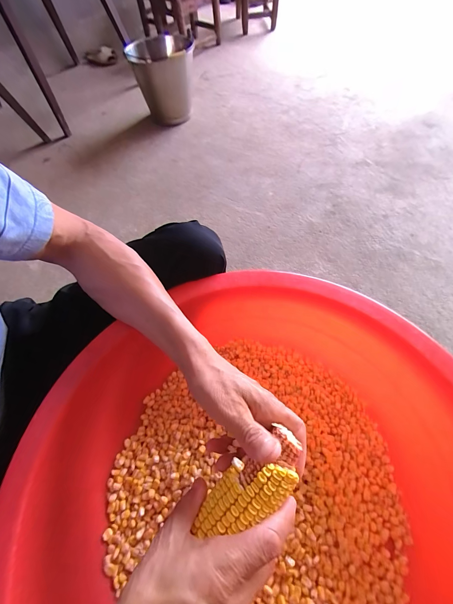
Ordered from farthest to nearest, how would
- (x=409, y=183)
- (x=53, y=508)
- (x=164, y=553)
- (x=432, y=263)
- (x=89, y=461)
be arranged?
(x=409, y=183) → (x=432, y=263) → (x=89, y=461) → (x=53, y=508) → (x=164, y=553)

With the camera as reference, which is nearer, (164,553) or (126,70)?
(164,553)

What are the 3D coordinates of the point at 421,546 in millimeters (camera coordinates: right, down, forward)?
(234, 294, 309)

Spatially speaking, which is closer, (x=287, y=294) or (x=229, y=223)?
(x=287, y=294)

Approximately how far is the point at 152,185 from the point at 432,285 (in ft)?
3.71

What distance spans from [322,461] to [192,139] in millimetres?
1315

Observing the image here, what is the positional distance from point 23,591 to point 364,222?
119.8 cm

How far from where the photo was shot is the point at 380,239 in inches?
37.94

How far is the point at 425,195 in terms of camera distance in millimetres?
1063

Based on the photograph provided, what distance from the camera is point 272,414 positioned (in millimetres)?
245

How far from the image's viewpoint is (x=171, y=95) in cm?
116.0

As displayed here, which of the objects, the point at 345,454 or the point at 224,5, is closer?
the point at 345,454

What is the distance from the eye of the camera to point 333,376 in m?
0.42

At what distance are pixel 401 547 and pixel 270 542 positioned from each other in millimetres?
259

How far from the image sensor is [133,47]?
107.3cm

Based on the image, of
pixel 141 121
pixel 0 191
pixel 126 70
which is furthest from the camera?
pixel 126 70

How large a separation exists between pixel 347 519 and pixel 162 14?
2.11 metres

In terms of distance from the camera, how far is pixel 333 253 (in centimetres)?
97.0

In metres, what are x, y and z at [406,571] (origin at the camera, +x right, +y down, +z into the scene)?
(0.215, 0.323, 0.308)

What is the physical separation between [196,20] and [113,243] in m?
1.87

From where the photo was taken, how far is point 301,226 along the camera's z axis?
1.01 m

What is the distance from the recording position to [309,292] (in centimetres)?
36.3

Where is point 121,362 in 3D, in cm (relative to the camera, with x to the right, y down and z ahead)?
(-14.6, 8.4, 35.6)
